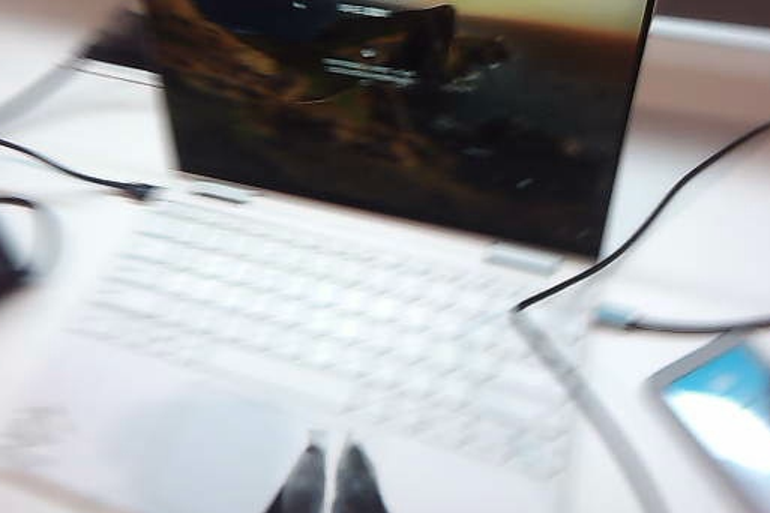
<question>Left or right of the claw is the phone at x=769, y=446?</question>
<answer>It's right for the phone at x=769, y=446.</answer>
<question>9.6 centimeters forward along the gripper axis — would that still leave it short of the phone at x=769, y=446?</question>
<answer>Yes.</answer>
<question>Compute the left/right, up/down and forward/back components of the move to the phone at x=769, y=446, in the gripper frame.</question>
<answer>The gripper should go 18.6 centimeters to the right, 19.6 centimeters down and 15.8 centimeters forward.</answer>
